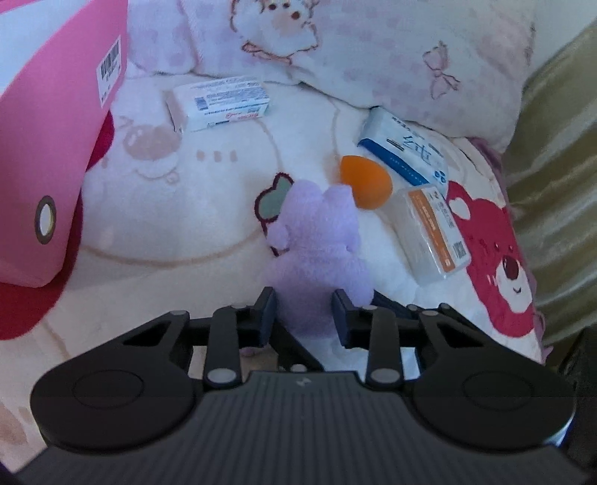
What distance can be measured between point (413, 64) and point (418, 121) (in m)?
0.083

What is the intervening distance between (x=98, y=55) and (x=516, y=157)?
898 mm

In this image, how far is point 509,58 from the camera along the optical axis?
0.272 metres

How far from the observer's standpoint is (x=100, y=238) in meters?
0.148

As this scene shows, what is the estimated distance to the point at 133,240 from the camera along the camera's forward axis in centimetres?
15.7

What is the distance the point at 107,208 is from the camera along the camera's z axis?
156mm

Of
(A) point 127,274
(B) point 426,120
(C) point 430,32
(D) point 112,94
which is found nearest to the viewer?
(A) point 127,274

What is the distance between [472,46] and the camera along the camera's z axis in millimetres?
259

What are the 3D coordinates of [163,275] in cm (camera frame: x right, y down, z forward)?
(-8.5, 2.7, 15.6)

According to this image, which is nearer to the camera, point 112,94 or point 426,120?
point 112,94

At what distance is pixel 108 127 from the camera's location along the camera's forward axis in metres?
0.176

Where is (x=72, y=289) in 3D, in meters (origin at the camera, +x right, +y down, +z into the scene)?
(-0.140, 0.035, 0.126)

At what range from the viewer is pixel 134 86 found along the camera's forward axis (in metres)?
0.199

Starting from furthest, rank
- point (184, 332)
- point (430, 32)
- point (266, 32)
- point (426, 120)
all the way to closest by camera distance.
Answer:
point (426, 120)
point (430, 32)
point (266, 32)
point (184, 332)

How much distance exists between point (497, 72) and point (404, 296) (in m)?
0.362

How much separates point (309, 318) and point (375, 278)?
3.41 inches

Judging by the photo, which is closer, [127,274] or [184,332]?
[184,332]

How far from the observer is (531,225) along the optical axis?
1.767 ft

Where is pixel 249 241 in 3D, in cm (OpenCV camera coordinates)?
(-3.5, 0.6, 18.8)

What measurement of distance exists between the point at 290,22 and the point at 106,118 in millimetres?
185

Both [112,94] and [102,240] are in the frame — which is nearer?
[102,240]

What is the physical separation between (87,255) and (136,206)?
49 mm

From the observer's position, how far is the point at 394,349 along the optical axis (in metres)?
0.073
